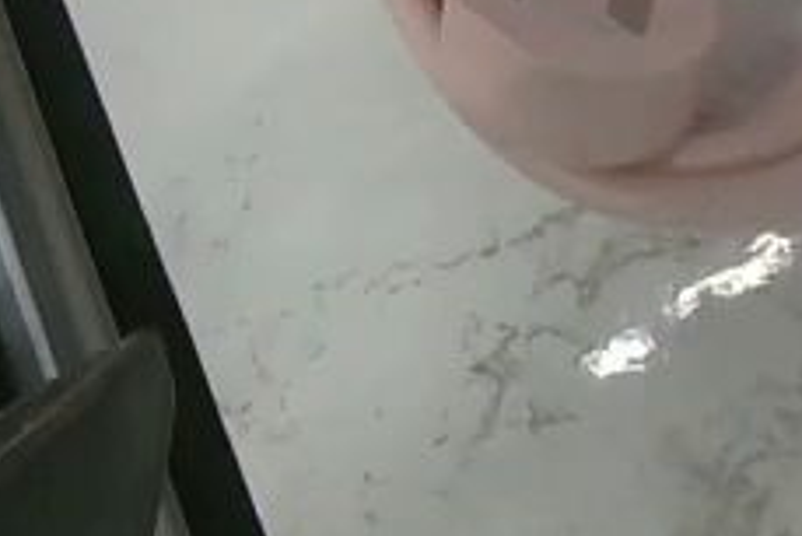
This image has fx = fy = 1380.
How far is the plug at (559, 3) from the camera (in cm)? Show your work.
True size ~ 3.8 cm
Edges: (443, 3), (716, 3)
Size in the image = 716 - 443 = 273 px
Depth = focal length * true size / size in the image = 1380 * 3.8 / 273 = 19.2 cm
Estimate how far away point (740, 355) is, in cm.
19.3
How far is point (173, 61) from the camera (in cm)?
25.1
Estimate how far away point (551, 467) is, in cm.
20.7
